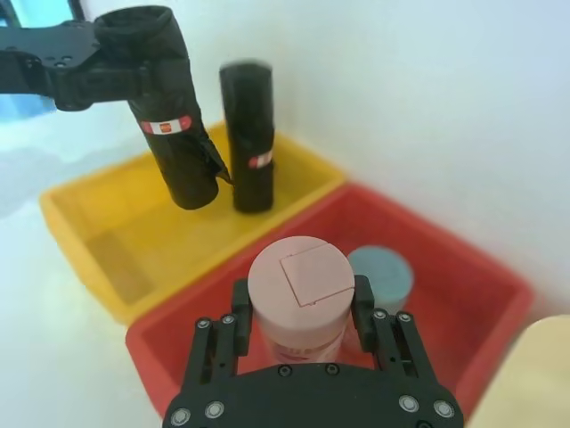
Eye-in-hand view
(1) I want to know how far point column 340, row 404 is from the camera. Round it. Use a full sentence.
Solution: The camera is separated from point column 340, row 404 by 4 inches.
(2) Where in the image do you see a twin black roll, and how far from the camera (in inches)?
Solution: column 248, row 133, 13 inches
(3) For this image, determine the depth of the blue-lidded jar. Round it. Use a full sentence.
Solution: Along the camera's viewing axis, the blue-lidded jar is 10 inches out.
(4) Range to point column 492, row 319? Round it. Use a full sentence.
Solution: Looking through the camera, point column 492, row 319 is about 11 inches away.
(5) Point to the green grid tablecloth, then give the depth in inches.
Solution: I don't see a green grid tablecloth.
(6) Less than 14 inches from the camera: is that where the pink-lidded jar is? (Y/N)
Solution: Y
